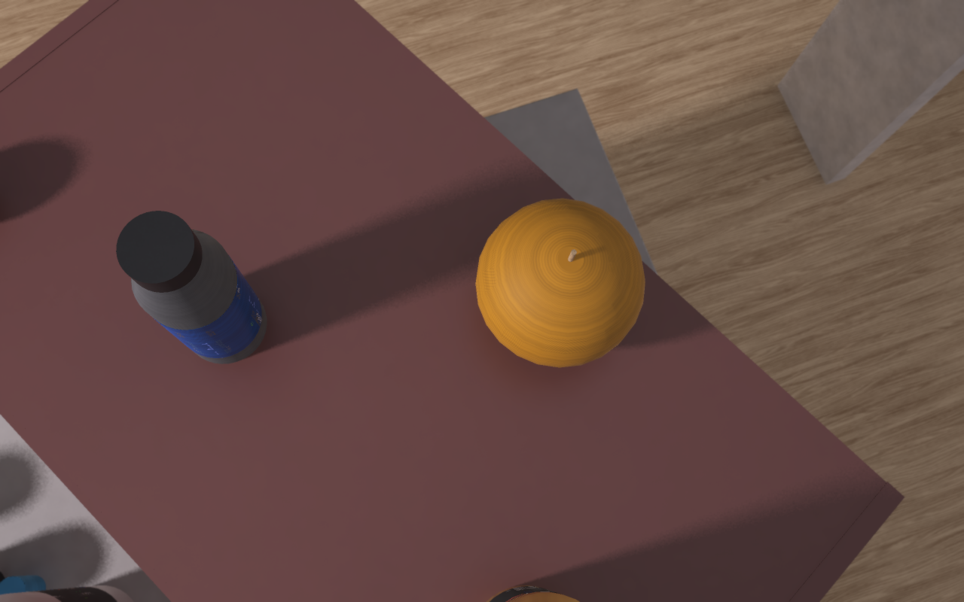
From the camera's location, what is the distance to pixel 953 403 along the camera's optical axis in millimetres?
1586

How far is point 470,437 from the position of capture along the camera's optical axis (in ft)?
1.547

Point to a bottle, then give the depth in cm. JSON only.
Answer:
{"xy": [191, 287], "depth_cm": 37.6}

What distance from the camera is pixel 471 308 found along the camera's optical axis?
19.28 inches

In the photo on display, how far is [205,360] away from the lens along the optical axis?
0.475 metres

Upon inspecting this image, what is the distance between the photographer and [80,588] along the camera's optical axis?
2.538ft

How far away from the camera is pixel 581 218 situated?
43.0 centimetres

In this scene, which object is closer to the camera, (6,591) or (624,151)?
(6,591)

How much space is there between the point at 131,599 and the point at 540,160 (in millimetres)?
578

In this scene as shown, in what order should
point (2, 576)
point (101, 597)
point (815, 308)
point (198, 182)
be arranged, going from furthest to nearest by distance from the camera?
point (815, 308) > point (2, 576) > point (101, 597) > point (198, 182)

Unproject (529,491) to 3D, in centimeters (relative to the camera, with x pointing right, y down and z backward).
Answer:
(2.4, 9.6, -46.6)

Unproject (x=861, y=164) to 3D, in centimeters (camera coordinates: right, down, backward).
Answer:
(69.8, -25.2, -169.9)

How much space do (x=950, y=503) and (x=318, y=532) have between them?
140.5 cm

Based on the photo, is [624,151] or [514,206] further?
[624,151]

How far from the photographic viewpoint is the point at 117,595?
80.9 cm

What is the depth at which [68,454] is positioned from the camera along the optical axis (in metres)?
0.460

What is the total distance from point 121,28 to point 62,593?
444 millimetres

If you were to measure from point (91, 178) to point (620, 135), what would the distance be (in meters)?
1.302
